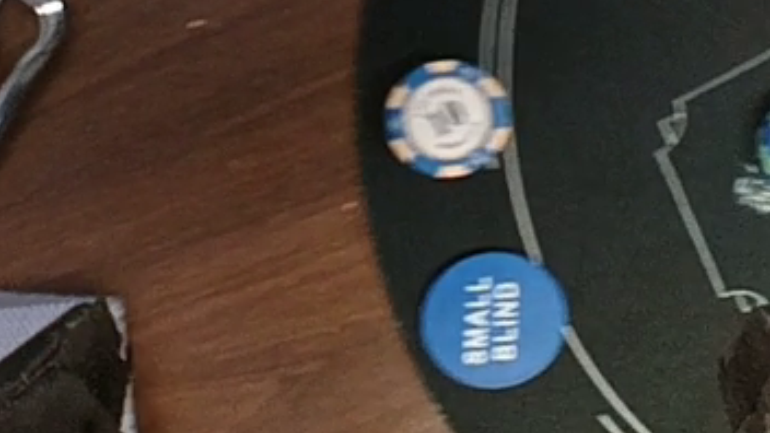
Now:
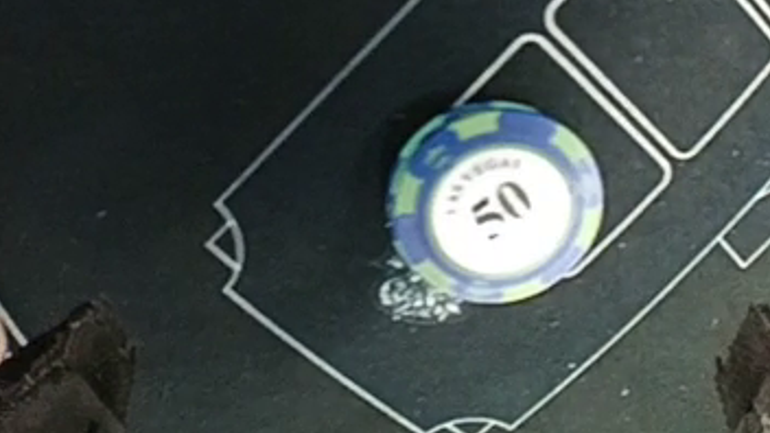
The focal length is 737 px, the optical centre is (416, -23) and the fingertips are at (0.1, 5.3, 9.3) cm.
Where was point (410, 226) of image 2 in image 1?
out of view
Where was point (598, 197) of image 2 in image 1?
out of view
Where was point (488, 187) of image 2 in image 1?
out of view
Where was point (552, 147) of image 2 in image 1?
out of view
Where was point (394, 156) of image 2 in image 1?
out of view
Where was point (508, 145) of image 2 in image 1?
out of view
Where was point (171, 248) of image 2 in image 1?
[641, 118]
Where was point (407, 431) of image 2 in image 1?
[712, 290]
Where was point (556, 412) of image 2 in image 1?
out of view
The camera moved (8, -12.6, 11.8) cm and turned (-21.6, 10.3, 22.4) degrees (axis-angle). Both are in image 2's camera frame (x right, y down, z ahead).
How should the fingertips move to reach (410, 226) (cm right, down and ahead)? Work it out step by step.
In image 1: out of view, so can't triangulate
Depth by eye ≈ 13.2 cm
Right of the camera = (x - centre x) × depth / focal length = (410 - 416) × 13.2 / 737 = -0.1 cm
Down from the camera = (y - centre y) × depth / focal length = (226 - (-23)) × 13.2 / 737 = 4.5 cm
From the fingertips = (right, down, depth) - fingertips = (-0.1, 4.5, 13.2) - (0.1, 5.3, 9.3) = (-0.2, -0.8, 3.9) cm
Between the fingers? no
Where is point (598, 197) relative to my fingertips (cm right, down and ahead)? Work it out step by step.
In image 1: out of view, so can't triangulate
Depth by eye ≈ 13.3 cm
Right of the camera ≈ 3.4 cm
Down from the camera ≈ 4.2 cm
From the fingertips = (right, down, depth) - fingertips = (3.4, 4.2, 13.3) - (0.1, 5.3, 9.3) = (3.3, -1.1, 4.0) cm
Between the fingers? no
